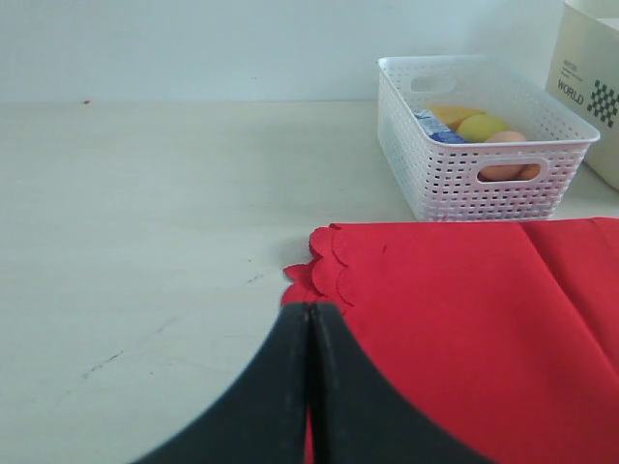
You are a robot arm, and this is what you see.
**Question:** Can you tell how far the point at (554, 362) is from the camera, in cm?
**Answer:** 30.9 centimeters.

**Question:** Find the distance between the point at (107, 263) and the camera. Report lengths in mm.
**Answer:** 390 millimeters.

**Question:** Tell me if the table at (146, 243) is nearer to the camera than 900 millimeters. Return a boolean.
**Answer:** True

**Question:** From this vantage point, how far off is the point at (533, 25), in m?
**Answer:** 0.621 meters.

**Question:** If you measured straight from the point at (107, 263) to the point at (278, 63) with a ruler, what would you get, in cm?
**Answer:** 36.2 centimeters.

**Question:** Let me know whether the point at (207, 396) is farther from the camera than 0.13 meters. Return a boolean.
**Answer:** True

